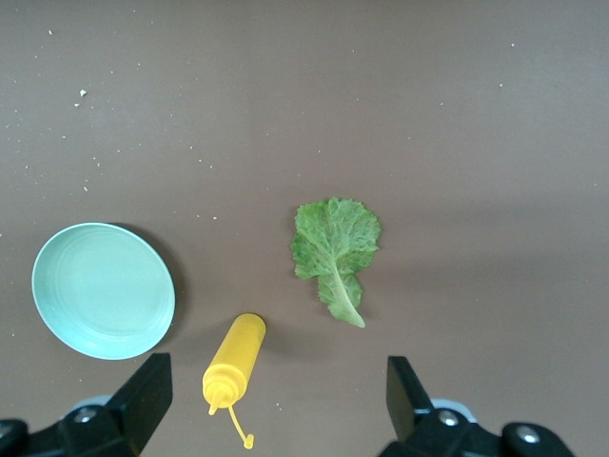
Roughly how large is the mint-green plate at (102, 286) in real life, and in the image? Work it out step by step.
Physical span: about 19.8 cm
Opposite edges: (50, 238), (155, 343)
Span in pixels = sqrt((155 - 50)^2 + (343 - 238)^2) = 148 px
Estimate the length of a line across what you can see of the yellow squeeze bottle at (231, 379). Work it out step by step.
Physical span: about 4.7 cm
Opposite edges: (203, 376), (247, 381)
Span in pixels = sqrt((247 - 203)^2 + (381 - 376)^2) = 44 px
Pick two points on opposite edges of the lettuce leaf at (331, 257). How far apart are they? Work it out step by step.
Physical span: about 13.8 cm
Opposite edges: (324, 302), (342, 199)
Span in pixels = sqrt((342 - 324)^2 + (302 - 199)^2) = 105 px
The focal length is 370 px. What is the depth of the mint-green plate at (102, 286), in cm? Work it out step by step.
Depth = focal length * physical span / span in pixels = 370 * 19.8 / 148 = 49.5 cm
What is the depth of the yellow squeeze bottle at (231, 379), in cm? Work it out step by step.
Depth = focal length * physical span / span in pixels = 370 * 4.7 / 44 = 39.5 cm
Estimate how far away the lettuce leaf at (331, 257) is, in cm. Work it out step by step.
Depth = focal length * physical span / span in pixels = 370 * 13.8 / 105 = 48.6 cm
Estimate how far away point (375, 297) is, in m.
0.504
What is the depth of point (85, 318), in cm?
53.0
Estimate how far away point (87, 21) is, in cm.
44.6
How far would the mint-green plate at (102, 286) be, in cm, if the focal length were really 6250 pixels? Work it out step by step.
Depth = focal length * physical span / span in pixels = 6250 * 19.8 / 148 = 836.1 cm
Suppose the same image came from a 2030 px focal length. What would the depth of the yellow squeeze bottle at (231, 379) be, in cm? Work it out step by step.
Depth = focal length * physical span / span in pixels = 2030 * 4.7 / 44 = 216.8 cm
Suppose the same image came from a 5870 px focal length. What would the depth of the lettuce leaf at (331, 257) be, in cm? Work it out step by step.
Depth = focal length * physical span / span in pixels = 5870 * 13.8 / 105 = 771.5 cm
